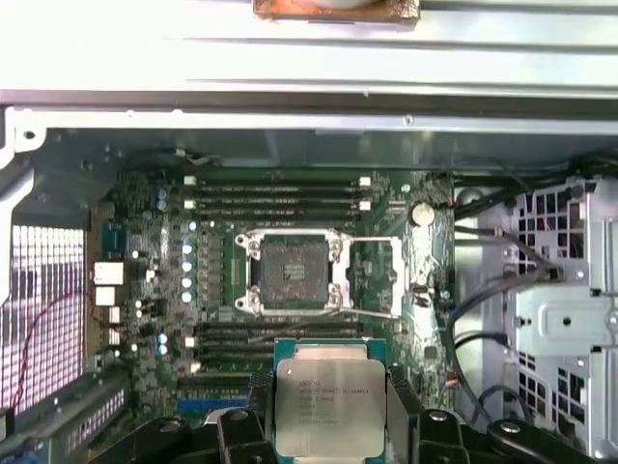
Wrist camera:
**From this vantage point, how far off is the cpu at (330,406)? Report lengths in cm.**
About 14.9 cm from the camera.

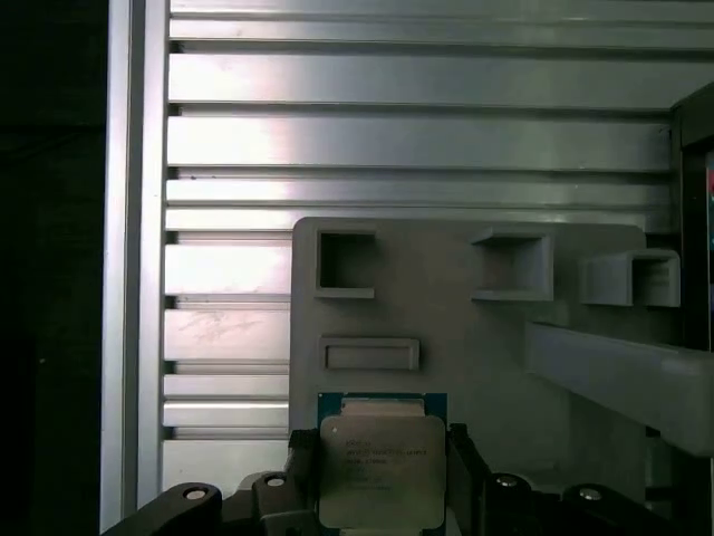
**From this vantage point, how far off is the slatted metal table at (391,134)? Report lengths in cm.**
About 27.7 cm from the camera.

